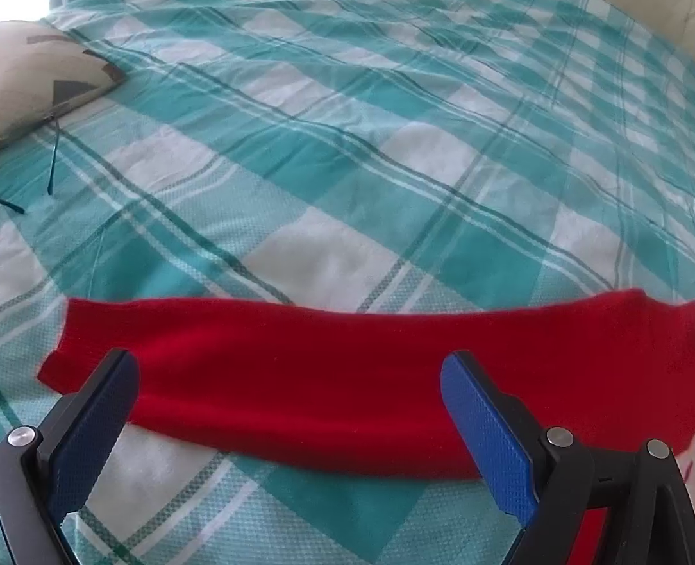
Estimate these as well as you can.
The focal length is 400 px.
Q: Depth of the spot at x=549, y=459 from the viewer?
A: 7.3 cm
Q: Report the point-to-point distance between the spot at x=289, y=440 and the spot at x=413, y=480.
A: 7.6 cm
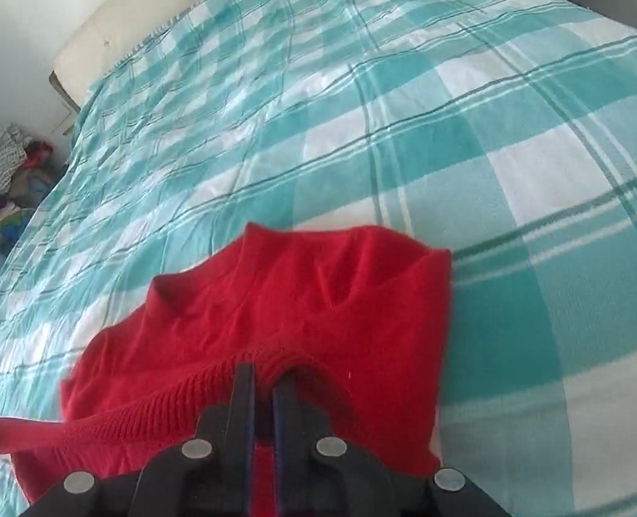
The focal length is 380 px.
Q: Depth of the spot at x=503, y=294 from the viewer?
A: 20.8 cm
Q: Report the point-to-point distance between the spot at x=338, y=260 and the spot at x=224, y=140.
A: 43.4 cm
